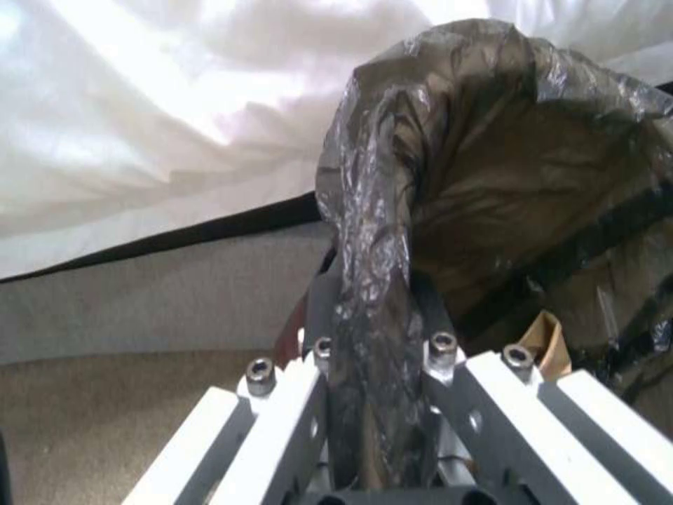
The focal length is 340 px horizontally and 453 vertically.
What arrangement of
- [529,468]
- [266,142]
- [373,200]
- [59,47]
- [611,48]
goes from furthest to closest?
[611,48], [266,142], [59,47], [373,200], [529,468]

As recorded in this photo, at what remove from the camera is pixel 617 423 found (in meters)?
0.072

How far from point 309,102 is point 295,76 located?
0.68 inches

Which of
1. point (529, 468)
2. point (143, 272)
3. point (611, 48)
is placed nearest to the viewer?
point (529, 468)

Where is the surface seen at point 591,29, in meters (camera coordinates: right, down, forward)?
(0.219, -0.146, 0.290)

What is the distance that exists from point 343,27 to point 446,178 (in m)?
0.130

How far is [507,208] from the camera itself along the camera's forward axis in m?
0.174

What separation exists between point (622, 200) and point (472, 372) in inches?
5.75

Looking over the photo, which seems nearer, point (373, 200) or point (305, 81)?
point (373, 200)

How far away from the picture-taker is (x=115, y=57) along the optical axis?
20.3 cm

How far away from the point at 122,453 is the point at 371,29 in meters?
0.420

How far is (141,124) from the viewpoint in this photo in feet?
0.729

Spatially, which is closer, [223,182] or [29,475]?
[223,182]

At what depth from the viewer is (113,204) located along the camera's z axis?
24.2 cm

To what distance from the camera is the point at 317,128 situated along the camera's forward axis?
0.860 ft

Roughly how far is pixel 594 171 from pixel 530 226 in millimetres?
34

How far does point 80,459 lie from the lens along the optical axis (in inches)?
14.87

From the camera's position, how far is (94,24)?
19.5 centimetres

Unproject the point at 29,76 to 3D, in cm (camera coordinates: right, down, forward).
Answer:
(-17.7, -7.8, 19.5)

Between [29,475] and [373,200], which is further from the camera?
[29,475]

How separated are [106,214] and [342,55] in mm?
191

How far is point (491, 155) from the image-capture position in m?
0.152

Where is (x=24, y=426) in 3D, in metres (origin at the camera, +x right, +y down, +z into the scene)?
(-0.363, 0.148, 0.393)
